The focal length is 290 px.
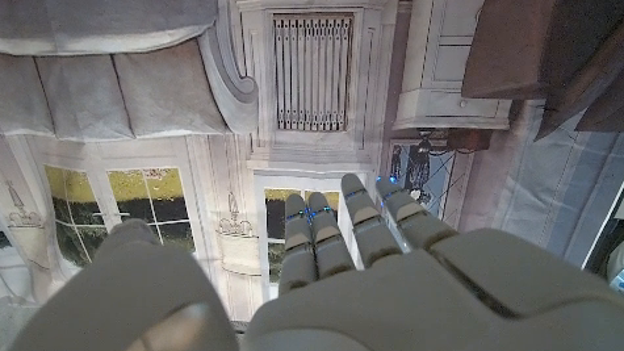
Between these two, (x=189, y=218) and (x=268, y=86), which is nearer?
(x=268, y=86)

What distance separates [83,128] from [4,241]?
0.482 m

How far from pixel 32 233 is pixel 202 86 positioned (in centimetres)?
62.6

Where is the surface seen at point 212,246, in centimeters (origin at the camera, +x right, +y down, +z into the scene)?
(-25.4, 16.6, 71.5)

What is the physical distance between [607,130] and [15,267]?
4.752ft

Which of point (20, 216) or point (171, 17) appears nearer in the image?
point (171, 17)

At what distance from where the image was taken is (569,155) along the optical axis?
0.630 meters

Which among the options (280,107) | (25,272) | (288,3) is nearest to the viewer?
(288,3)

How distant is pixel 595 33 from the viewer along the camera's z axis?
531 millimetres

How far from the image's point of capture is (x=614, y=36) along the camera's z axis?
53.1 centimetres

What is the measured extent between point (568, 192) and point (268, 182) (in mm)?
642

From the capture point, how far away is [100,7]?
499 millimetres

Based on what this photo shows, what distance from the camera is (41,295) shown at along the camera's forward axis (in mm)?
779

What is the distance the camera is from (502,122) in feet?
1.941

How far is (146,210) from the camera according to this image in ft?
2.133

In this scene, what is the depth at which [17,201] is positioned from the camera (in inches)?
27.05

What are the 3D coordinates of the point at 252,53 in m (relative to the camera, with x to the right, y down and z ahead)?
(-0.110, -0.203, 0.540)

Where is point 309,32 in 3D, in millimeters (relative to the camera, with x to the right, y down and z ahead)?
(-7, -226, 523)

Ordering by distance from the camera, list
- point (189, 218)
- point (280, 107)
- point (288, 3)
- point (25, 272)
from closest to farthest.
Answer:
point (288, 3)
point (280, 107)
point (189, 218)
point (25, 272)

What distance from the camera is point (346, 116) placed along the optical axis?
0.573 meters

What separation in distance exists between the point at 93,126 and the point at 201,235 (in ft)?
1.017

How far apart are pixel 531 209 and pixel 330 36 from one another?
558 millimetres

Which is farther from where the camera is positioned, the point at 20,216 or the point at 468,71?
the point at 20,216
